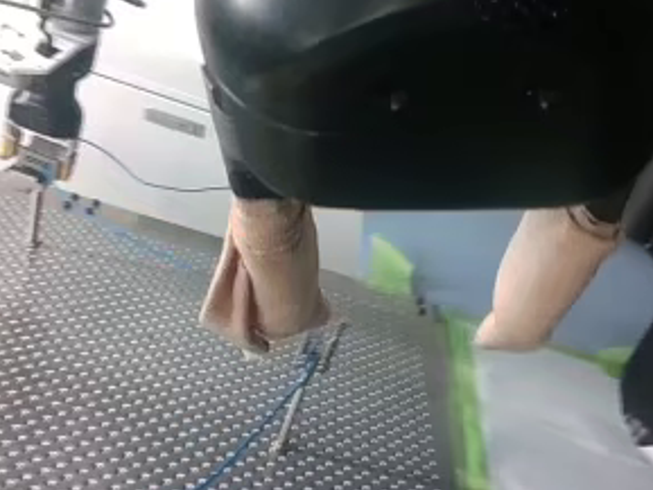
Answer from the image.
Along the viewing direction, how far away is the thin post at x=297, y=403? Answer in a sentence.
From the lens, the thin post at x=297, y=403 is about 68.7 centimetres away.
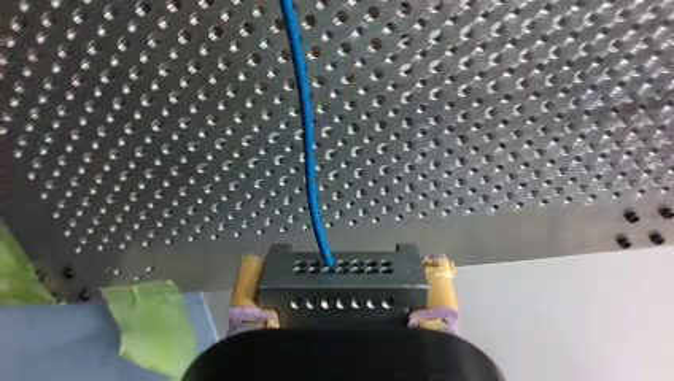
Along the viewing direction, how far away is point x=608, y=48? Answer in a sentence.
From the lens, point x=608, y=48 is about 32.1 centimetres away.
